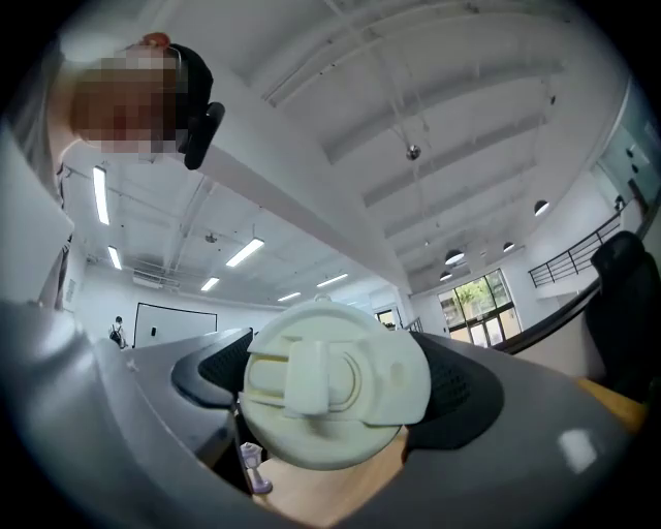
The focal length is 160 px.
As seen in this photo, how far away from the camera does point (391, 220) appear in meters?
4.14

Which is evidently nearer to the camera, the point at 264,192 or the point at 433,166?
the point at 264,192

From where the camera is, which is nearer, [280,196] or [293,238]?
[280,196]

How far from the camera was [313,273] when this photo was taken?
581.7 cm

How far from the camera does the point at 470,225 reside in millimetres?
4283

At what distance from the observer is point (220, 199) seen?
2427 millimetres

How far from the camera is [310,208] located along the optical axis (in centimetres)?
124.5

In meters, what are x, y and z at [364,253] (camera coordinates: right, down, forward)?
(0.484, -0.062, 2.162)

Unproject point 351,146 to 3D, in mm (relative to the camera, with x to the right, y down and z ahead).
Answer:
(331, -1694, 2048)

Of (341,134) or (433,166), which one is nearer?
(341,134)

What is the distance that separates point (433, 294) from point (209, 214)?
28.519 feet

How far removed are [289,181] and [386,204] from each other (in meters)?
3.07

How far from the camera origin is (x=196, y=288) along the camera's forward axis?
4398 millimetres

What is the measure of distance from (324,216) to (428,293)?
7.16 metres

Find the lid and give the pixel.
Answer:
(331, 387)

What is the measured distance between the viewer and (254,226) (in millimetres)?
3260

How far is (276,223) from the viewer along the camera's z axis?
333.9 cm

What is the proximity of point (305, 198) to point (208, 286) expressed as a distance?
4.52 m
